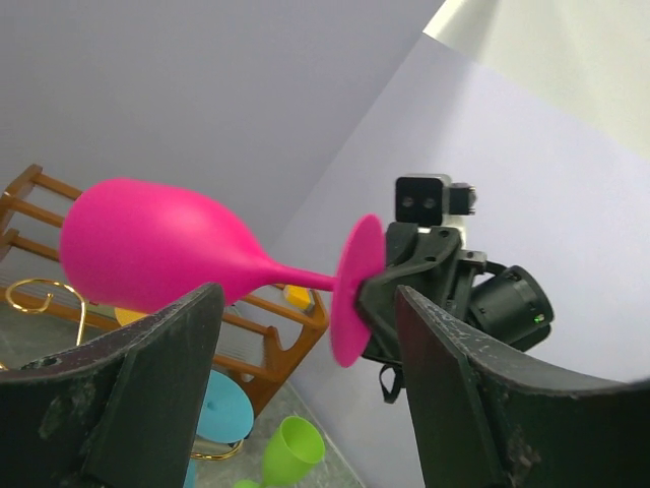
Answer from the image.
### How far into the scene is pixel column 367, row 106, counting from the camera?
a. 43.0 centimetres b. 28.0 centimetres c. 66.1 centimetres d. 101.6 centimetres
d. 101.6 centimetres

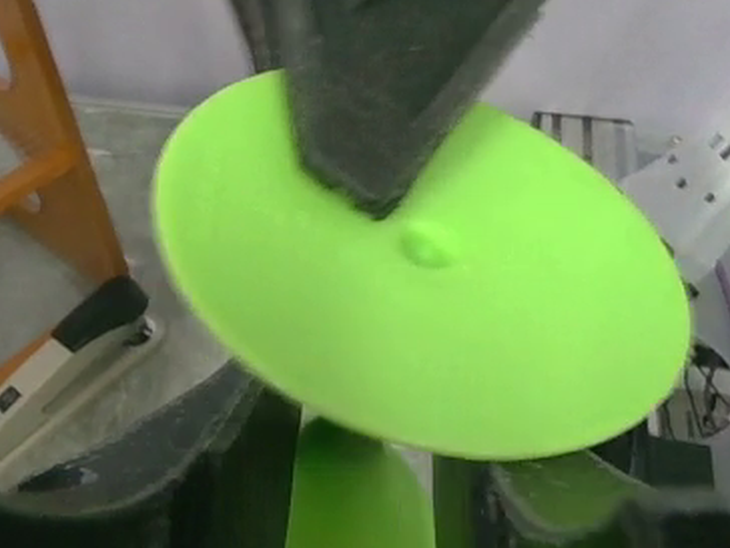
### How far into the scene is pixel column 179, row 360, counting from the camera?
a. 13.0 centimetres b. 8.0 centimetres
a. 13.0 centimetres

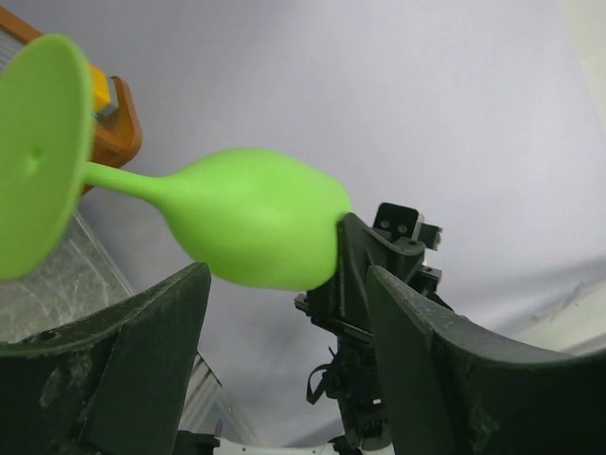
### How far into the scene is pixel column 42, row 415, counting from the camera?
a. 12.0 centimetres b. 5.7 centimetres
b. 5.7 centimetres

